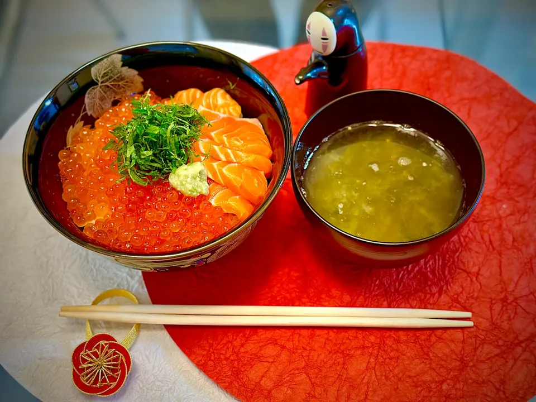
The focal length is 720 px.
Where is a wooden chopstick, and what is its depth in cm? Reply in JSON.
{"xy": [261, 319], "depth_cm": 39.7}
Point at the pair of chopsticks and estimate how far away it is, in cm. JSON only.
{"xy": [271, 315], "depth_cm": 39.9}
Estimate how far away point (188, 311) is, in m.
0.40
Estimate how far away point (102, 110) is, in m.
0.44
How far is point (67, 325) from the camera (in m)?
0.41
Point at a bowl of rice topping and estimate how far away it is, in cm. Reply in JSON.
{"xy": [159, 153], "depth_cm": 40.7}
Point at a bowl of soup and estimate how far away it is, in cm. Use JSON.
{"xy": [386, 175], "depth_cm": 42.3}
